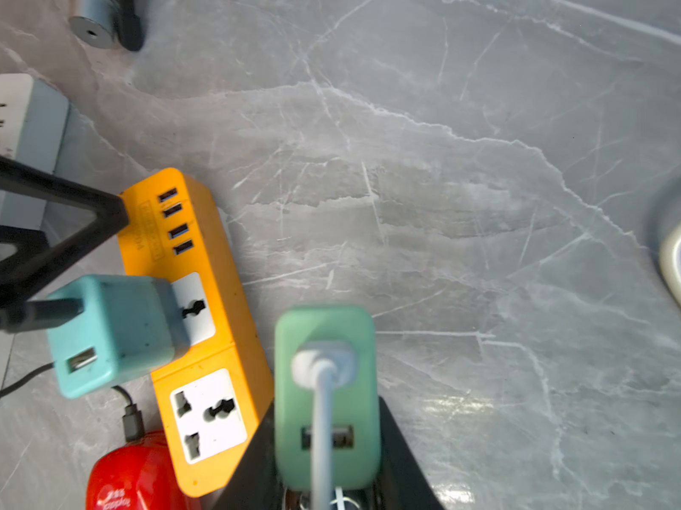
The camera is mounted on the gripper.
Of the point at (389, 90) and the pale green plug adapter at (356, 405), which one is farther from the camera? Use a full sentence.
Checking the pale green plug adapter at (356, 405) against the point at (389, 90), the farther from the camera turns out to be the point at (389, 90).
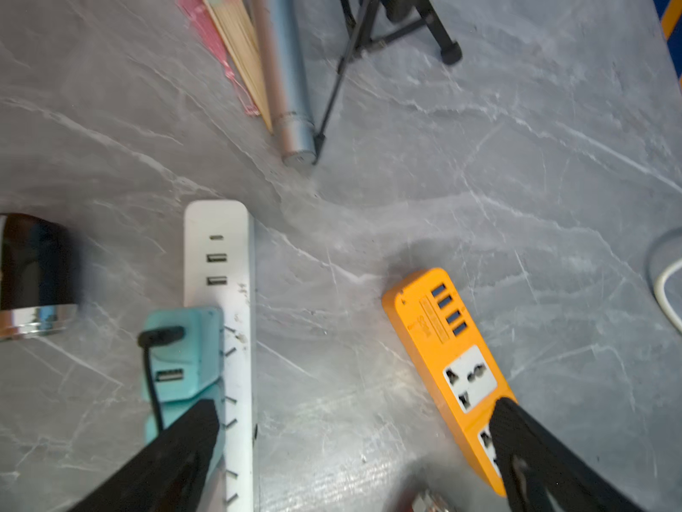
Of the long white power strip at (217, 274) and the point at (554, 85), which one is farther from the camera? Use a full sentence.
Checking the point at (554, 85) against the long white power strip at (217, 274), the farther from the camera turns out to be the point at (554, 85).
